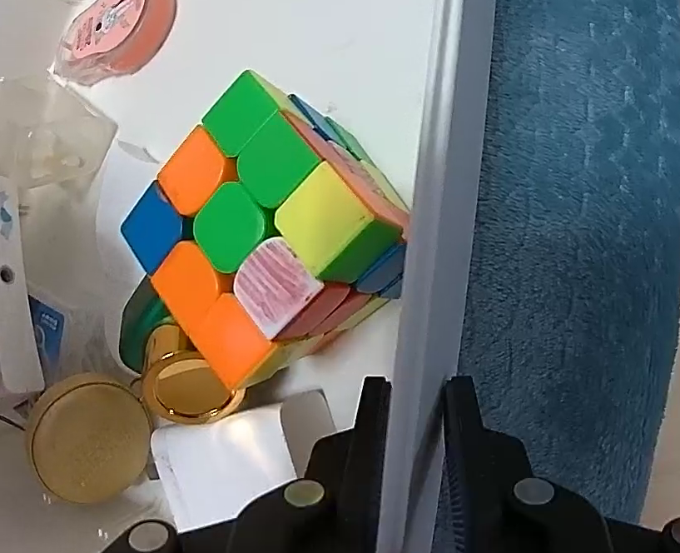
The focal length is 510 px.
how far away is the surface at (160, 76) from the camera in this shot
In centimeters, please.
20.3 cm
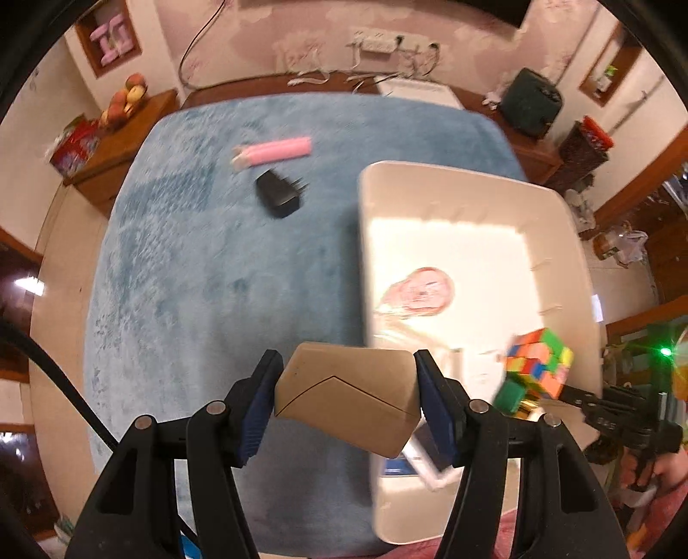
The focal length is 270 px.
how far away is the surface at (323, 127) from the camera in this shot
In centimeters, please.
33.8 cm
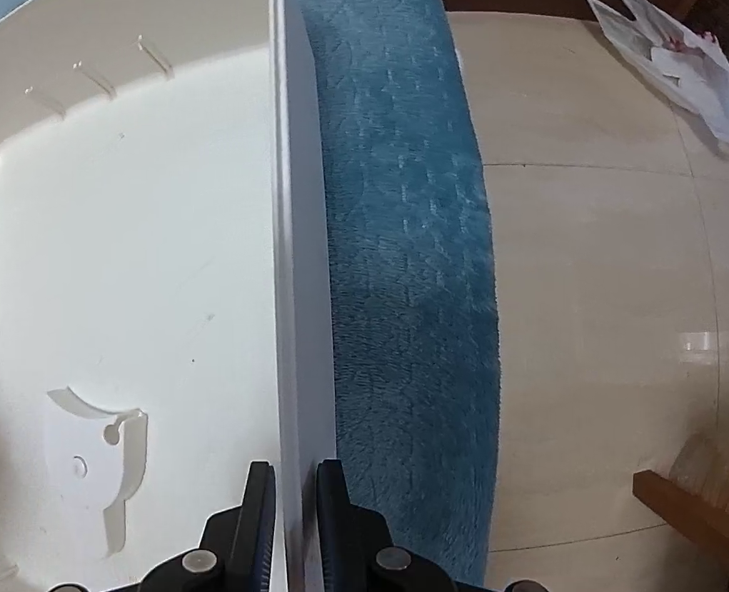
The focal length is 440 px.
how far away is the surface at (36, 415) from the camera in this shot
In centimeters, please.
18.6 cm
